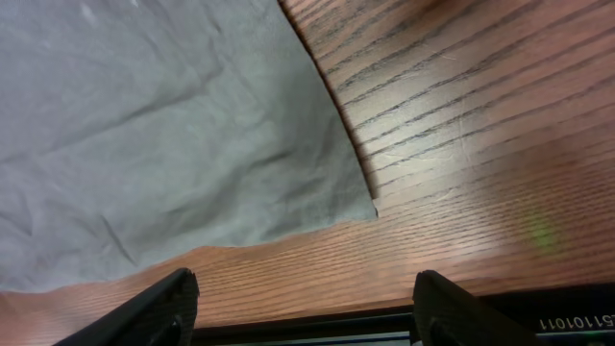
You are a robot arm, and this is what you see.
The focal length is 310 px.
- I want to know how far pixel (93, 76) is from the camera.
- Around 156mm.
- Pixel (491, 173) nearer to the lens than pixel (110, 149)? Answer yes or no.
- Yes.
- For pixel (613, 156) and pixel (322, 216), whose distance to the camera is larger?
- Pixel (322, 216).
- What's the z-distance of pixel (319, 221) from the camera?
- Around 193mm.
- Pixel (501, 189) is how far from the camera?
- Around 153mm.
